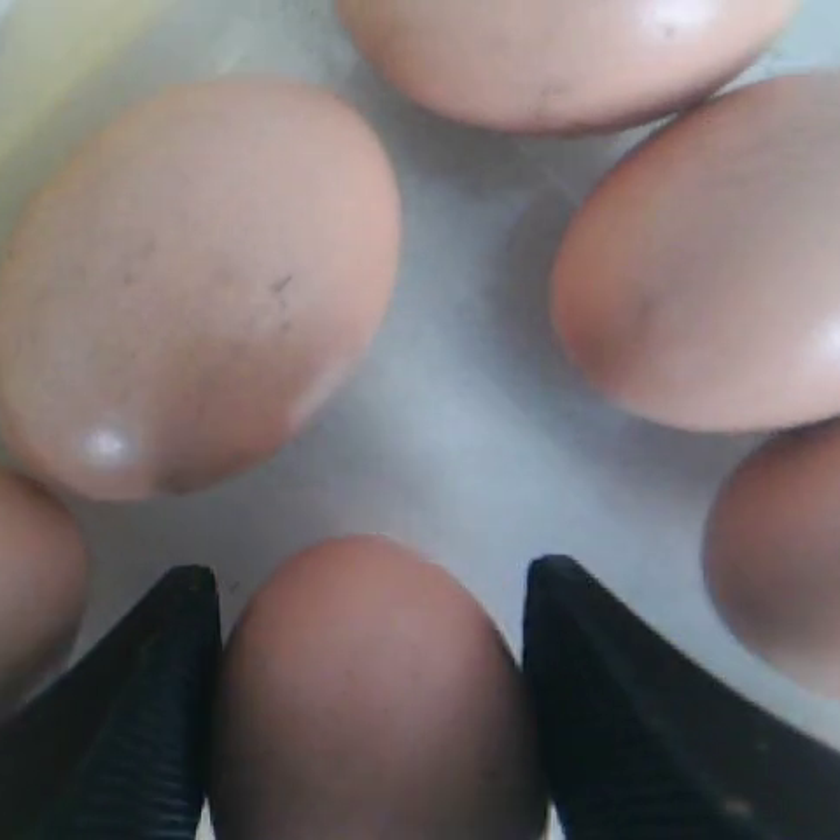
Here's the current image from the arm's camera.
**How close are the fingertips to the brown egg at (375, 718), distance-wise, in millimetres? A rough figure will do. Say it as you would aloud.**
twenty-eight millimetres

